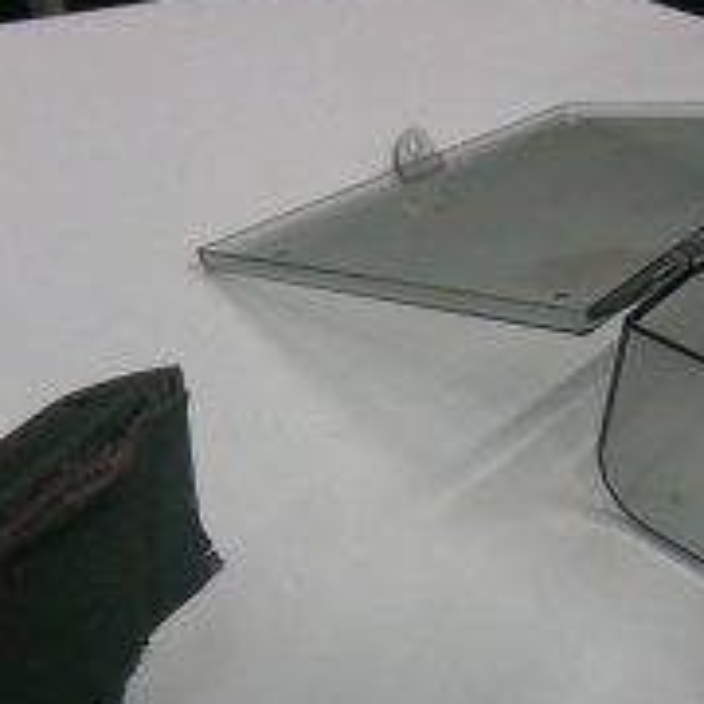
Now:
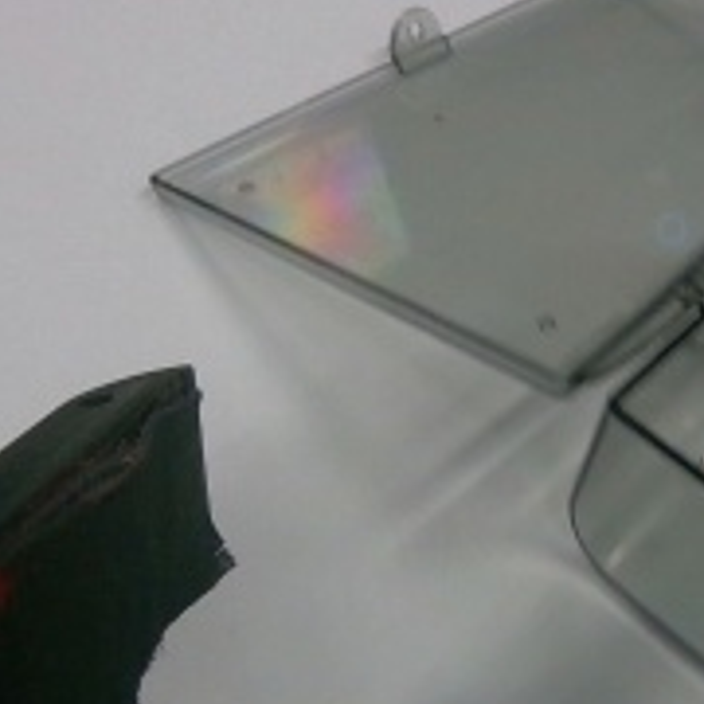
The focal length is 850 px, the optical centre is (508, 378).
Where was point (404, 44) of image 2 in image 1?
[405, 158]
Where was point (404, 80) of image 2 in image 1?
[406, 184]
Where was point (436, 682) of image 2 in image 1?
[494, 612]
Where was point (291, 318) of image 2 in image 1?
[328, 348]
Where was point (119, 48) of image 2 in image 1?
[160, 170]
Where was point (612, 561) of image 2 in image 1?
[645, 505]
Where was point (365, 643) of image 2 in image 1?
[424, 585]
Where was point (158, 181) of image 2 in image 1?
[204, 252]
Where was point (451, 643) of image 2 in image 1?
[504, 582]
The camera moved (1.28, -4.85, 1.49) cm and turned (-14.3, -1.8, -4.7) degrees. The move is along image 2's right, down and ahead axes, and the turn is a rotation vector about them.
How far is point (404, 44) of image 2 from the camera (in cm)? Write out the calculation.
Same point in image 1: (405, 158)
Lens distortion: small
Without the rotation = (405, 158) rotated by (14.3, 1.8, 4.7) degrees = (452, -96)
Disparity in y = -96 - 44 = -140 px
Pixels from centre = -96 - 378 = -474 px
Depth = (focal length * move down - pixels from centre * move ahead) / disparity = (850 * (-4.85) - (-474) * 1.49) / (-140) = (-4122.5 - (-706.26)) / (-140) = -3416.24 / (-140) = 24.4 cm
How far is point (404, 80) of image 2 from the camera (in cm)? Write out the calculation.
Same point in image 1: (406, 184)
Lens distortion: small
Without the rotation = (406, 184) rotated by (14.3, 1.8, 4.7) degrees = (452, -64)
Disparity in y = -64 - 80 = -144 px
Pixels from centre = -64 - 378 = -442 px
Depth = (focal length * move down - pixels from centre * move ahead) / disparity = (850 * (-4.85) - (-442) * 1.49) / (-144) = (-4122.5 - (-658.58)) / (-144) = -3463.92 / (-144) = 24.1 cm
